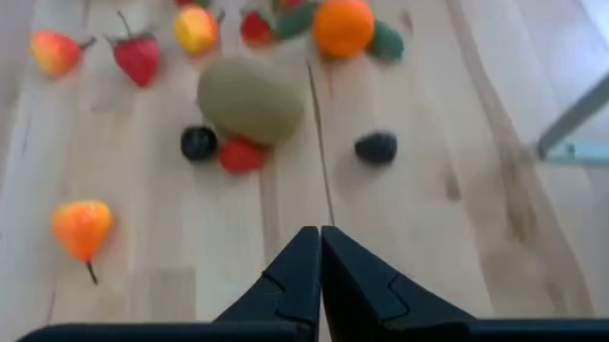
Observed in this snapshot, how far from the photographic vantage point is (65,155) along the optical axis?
0.26 metres

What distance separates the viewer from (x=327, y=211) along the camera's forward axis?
247 millimetres

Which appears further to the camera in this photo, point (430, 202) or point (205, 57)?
point (205, 57)

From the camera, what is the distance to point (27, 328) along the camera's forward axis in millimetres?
216

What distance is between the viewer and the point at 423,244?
0.24m

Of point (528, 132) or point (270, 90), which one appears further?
point (528, 132)

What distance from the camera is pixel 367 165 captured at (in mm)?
260

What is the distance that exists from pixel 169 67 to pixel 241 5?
0.08 meters

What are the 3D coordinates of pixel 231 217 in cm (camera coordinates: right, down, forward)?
(-4.7, 3.0, 24.5)

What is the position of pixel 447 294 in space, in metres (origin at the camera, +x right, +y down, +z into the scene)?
(0.085, 0.074, 0.228)

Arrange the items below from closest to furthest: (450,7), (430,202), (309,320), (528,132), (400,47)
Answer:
(309,320), (430,202), (528,132), (400,47), (450,7)

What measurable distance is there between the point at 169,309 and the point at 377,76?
0.704 feet

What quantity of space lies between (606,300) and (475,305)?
3.02 inches

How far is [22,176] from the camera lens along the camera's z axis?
0.25 metres

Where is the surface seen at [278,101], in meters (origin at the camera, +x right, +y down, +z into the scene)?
(-0.016, -0.043, 0.237)

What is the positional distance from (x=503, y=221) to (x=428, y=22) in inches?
6.54

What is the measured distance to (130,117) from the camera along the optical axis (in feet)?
0.90

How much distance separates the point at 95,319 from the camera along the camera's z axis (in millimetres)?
218

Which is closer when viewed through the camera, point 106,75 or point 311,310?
point 311,310

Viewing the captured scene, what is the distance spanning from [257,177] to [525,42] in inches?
9.14

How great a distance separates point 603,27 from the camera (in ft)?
1.02

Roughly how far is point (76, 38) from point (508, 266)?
0.36 metres

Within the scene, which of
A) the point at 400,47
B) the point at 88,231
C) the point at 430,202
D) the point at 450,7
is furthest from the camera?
the point at 450,7
